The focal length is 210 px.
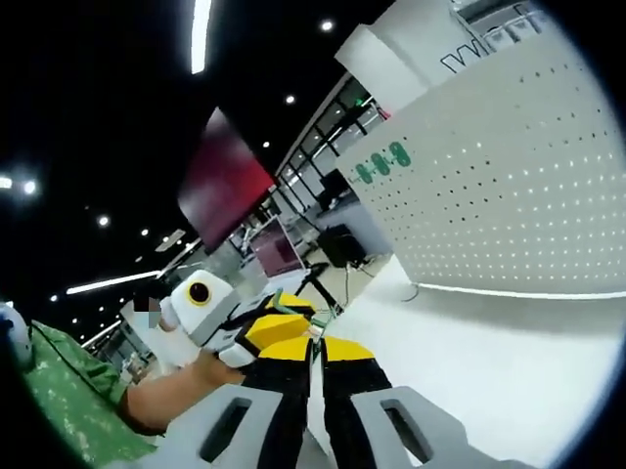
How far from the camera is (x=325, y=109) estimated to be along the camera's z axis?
3.691m

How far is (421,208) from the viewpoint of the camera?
0.332 metres

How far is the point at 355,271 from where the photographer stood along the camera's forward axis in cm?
261.6

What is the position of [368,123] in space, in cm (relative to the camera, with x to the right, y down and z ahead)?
(95.1, -217.3, 327.1)

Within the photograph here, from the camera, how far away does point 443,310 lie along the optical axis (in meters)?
0.361

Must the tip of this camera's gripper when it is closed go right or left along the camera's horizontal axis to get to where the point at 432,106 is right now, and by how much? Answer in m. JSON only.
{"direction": "right", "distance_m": 0.138}

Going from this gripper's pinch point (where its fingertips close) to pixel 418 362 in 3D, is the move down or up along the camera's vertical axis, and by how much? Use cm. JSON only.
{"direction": "down", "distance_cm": 16.7}

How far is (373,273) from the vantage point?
229.3 cm

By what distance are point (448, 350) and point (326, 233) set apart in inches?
97.66

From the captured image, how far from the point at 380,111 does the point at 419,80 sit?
0.686m

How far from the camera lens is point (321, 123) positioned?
4.056m

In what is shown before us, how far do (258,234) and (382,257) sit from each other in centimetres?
187.6

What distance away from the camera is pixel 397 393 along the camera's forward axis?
0.052 metres

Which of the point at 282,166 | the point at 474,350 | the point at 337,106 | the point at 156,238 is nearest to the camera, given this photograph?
the point at 474,350

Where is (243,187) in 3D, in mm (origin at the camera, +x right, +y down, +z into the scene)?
(-239, -179, 629)

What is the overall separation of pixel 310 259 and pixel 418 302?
150.56 inches

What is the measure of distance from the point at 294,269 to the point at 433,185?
2.056ft

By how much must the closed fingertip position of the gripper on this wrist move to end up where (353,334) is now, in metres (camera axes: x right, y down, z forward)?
(0.085, 0.187, 0.367)

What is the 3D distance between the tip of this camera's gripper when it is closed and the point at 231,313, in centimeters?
13.5

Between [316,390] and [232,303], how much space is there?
33.5 centimetres

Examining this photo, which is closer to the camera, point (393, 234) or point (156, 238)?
point (393, 234)

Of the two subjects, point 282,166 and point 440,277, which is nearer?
point 440,277

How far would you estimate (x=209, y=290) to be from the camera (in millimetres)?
199

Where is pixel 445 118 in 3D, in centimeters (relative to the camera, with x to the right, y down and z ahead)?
(16.5, -15.8, 19.2)

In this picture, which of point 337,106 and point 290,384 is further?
point 337,106

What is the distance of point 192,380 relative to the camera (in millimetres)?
185

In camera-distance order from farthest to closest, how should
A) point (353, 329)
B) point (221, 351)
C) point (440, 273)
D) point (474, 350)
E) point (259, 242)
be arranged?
point (259, 242)
point (353, 329)
point (440, 273)
point (474, 350)
point (221, 351)
